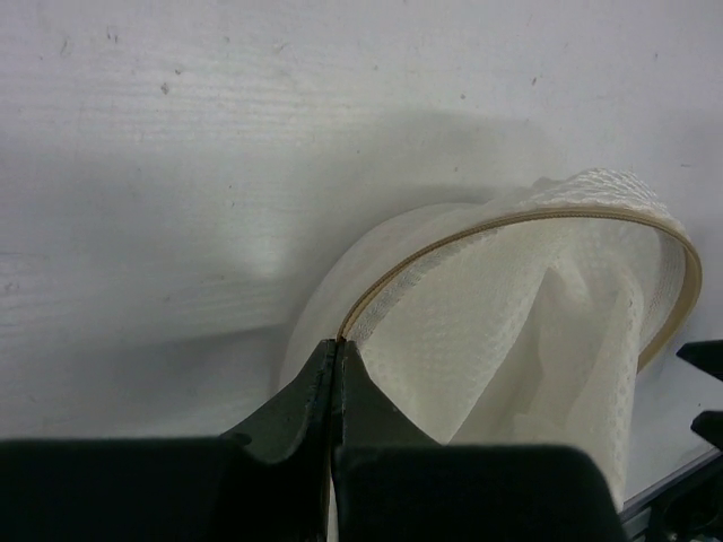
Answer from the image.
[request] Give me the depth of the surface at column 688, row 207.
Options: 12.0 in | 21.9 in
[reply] 12.0 in
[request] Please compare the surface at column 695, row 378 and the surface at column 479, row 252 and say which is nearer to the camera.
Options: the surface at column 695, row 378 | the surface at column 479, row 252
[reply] the surface at column 479, row 252
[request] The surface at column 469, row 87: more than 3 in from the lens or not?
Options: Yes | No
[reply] Yes
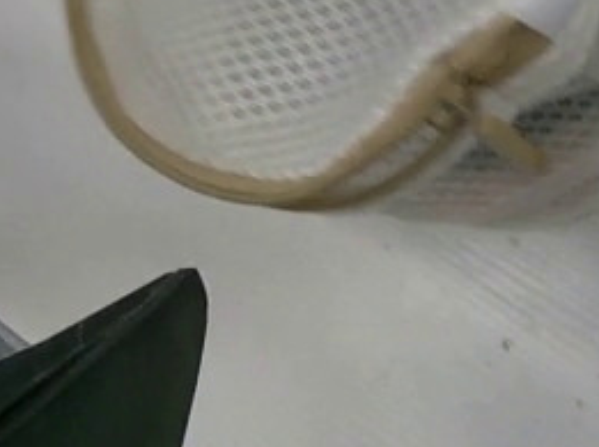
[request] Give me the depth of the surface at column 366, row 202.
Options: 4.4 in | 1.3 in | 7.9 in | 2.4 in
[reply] 7.9 in
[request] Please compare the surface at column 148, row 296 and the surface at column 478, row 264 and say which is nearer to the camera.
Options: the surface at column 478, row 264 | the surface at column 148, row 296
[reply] the surface at column 148, row 296
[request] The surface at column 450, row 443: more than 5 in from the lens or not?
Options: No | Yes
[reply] Yes
